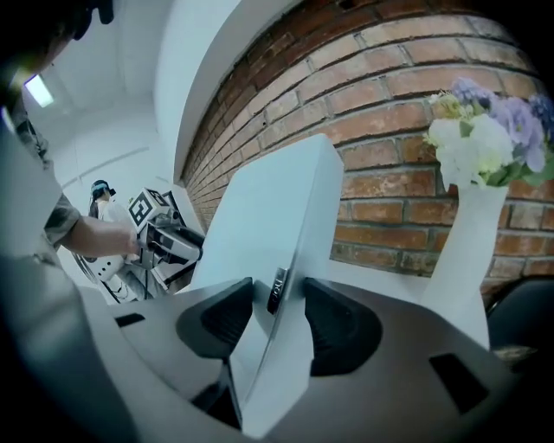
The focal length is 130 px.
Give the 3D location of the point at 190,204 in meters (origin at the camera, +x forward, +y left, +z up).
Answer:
(1.877, 1.426, 0.191)

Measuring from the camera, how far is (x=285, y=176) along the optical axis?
12.6 centimetres

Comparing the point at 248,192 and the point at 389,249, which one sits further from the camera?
the point at 389,249

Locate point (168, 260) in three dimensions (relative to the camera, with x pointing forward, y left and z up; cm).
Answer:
(23.9, 25.1, -10.1)

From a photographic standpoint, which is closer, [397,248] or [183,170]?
[397,248]

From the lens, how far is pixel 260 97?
0.315 meters

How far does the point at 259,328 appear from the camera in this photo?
9.2 centimetres

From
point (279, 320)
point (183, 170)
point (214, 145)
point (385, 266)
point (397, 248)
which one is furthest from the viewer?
point (183, 170)

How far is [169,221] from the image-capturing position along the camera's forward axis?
0.774 ft

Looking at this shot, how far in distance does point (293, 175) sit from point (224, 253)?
0.383ft

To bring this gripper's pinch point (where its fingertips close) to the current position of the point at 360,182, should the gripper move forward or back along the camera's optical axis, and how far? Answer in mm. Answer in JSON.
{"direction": "forward", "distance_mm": 142}

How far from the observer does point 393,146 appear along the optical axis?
17.7 cm

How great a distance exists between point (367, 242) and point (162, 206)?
1.570ft

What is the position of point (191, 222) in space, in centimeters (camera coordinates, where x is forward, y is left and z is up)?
(190.2, 140.8, -10.3)

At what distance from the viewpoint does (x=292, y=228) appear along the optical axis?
105 millimetres

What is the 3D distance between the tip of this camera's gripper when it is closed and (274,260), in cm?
1.7

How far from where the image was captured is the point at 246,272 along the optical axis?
118mm

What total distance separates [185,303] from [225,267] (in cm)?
9.3

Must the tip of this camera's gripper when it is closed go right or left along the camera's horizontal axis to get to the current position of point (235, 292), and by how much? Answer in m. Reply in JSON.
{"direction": "left", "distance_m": 0.020}

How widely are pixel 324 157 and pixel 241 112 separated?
459 mm

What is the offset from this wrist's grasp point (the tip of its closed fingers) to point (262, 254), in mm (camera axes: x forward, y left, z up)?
(7, 7, 19)

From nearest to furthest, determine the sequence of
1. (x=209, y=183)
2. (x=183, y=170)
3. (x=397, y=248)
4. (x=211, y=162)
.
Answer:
(x=397, y=248)
(x=211, y=162)
(x=209, y=183)
(x=183, y=170)

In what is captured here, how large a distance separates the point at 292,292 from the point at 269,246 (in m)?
0.043

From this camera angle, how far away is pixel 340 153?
0.253 m

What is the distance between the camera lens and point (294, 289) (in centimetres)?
9.4

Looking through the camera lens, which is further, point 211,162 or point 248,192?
point 211,162

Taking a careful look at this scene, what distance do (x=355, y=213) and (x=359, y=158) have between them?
12.2 centimetres
